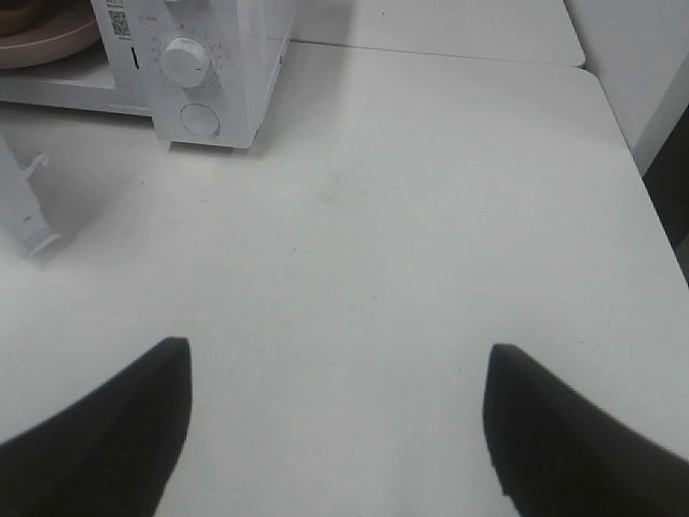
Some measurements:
Measured against the claw, the microwave at (x=226, y=65) lies left.
The gripper's remaining advance to be level with the microwave at (x=226, y=65) is 383 mm.
From the hand camera's perspective, the microwave at (x=226, y=65) is offset from the gripper centerline by 46 mm up.
